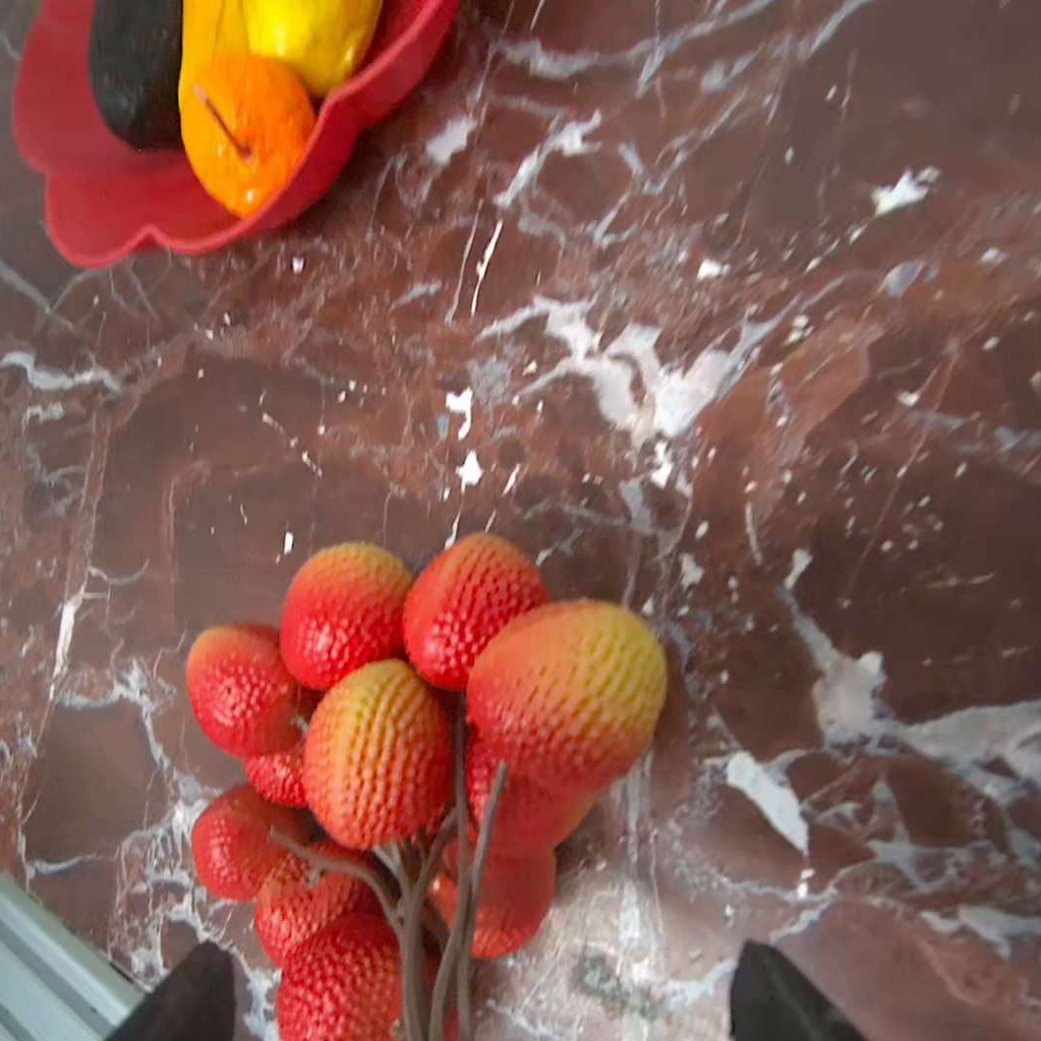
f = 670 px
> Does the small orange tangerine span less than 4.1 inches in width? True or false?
true
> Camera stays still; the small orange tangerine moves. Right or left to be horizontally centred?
right
